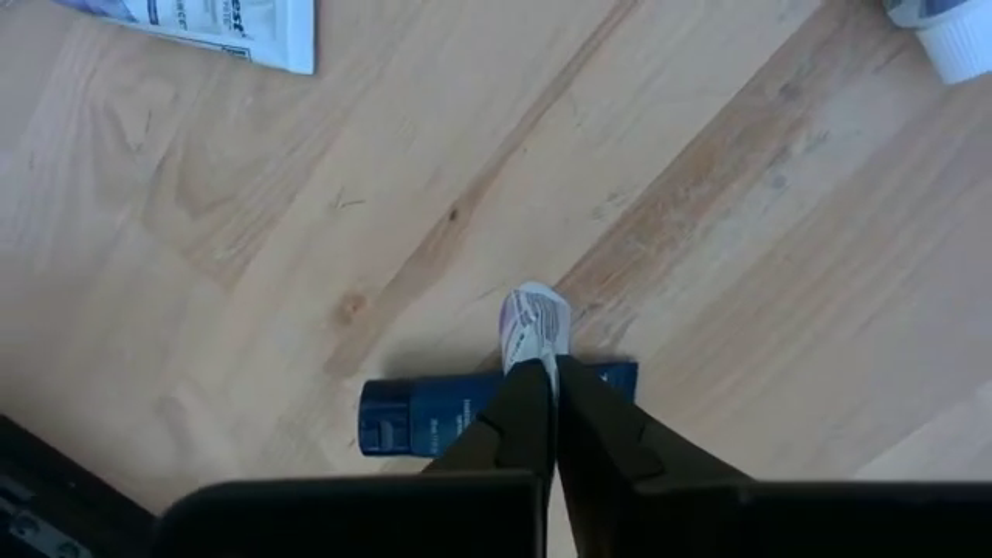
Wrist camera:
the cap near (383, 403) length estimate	27 mm
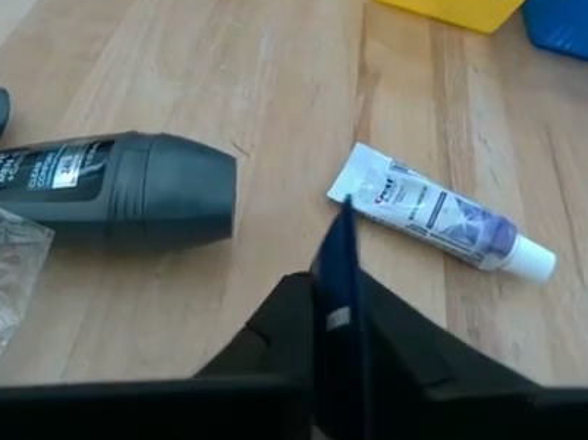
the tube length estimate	100 mm
